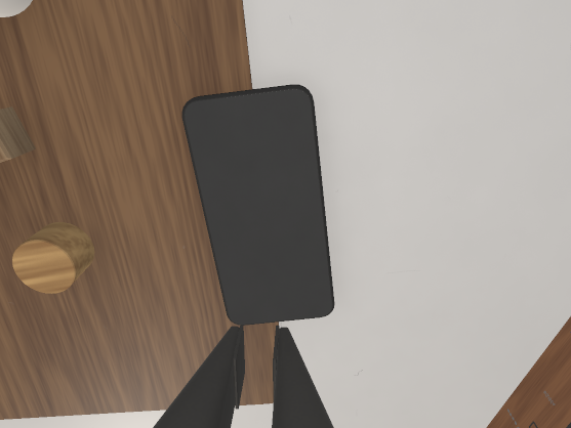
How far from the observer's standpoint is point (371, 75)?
237mm

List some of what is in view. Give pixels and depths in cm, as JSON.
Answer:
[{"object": "phone", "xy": [262, 201], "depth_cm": 25.5}, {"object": "cylinder", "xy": [53, 257], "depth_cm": 25.2}]

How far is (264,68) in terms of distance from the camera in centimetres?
23.7

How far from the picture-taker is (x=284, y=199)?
25.4 centimetres

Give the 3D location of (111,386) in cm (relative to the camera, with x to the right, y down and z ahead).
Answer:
(-13.4, 13.3, 32.4)

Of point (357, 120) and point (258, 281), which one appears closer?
point (357, 120)

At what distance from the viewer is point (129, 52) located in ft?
0.767

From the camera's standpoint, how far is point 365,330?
0.303 metres

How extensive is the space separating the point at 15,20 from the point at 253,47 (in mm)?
126

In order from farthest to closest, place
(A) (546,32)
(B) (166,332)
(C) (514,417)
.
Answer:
(C) (514,417) > (B) (166,332) > (A) (546,32)

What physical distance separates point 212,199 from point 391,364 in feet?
0.605

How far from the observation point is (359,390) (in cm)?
32.5

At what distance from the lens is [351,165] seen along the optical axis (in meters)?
0.257

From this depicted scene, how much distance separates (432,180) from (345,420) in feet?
0.684

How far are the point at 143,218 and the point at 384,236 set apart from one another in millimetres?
157

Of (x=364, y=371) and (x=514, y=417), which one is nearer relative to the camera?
(x=364, y=371)

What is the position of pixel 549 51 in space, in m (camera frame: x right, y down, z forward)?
(0.146, -0.090, 0.230)

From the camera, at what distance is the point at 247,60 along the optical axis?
0.766 feet
